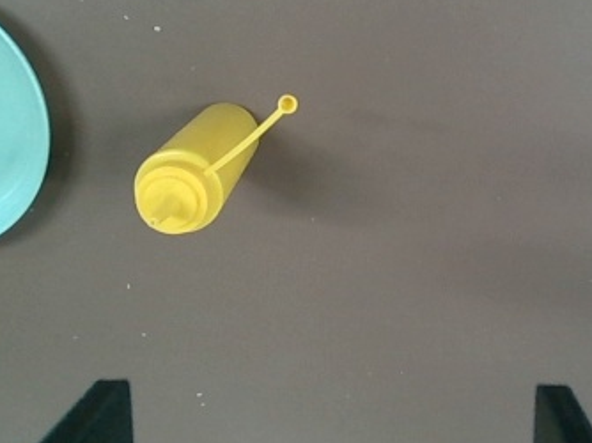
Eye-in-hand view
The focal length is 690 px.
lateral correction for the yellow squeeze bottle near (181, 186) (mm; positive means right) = -93
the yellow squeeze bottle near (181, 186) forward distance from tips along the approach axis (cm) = 20
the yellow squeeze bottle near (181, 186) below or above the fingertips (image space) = above
